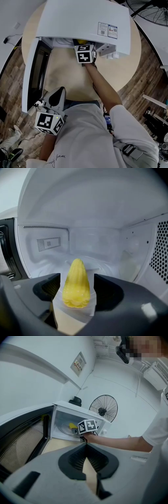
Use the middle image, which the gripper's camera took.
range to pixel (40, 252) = 165 mm
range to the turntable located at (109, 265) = 227 mm
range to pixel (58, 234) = 240 mm
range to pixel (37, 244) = 145 mm
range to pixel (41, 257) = 166 mm
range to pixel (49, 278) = 55 mm
